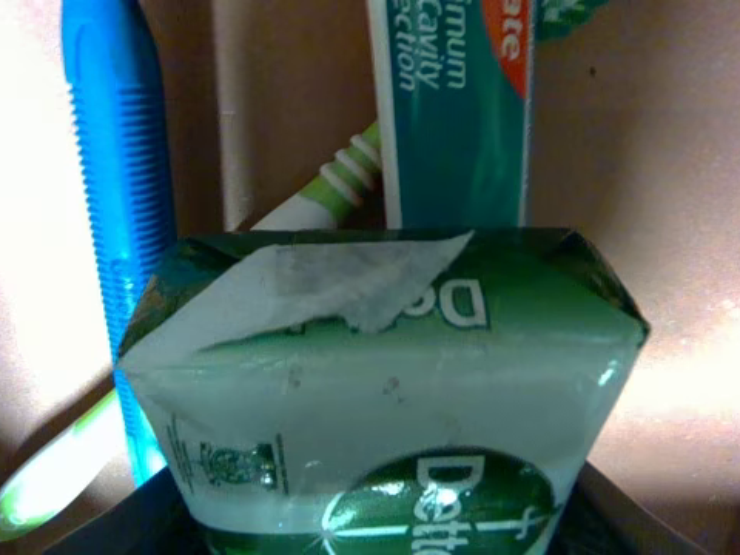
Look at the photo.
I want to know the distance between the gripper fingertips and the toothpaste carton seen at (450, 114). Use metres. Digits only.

0.064

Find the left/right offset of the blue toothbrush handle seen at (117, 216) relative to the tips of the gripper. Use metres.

left: 0.040

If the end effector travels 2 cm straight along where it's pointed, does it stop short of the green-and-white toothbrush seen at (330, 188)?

nope

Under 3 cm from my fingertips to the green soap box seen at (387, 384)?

nope

